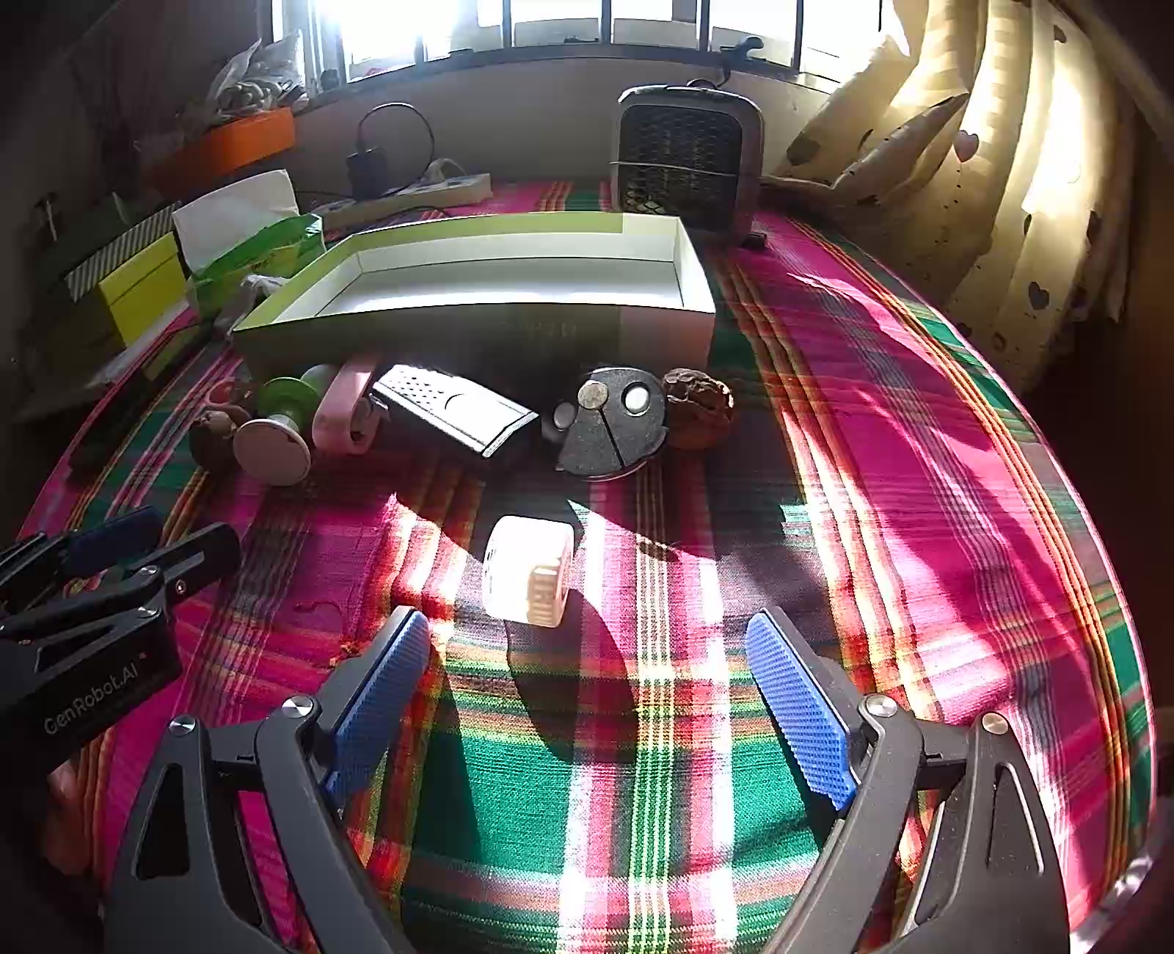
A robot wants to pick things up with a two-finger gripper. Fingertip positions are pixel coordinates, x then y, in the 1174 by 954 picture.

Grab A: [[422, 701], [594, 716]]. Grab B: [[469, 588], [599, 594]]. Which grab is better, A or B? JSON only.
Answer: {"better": "B", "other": "misses"}

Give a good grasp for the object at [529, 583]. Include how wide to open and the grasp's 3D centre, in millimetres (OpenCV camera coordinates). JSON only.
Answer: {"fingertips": [[459, 580], [611, 602]], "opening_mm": 43, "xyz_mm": [-14, 27, 120]}

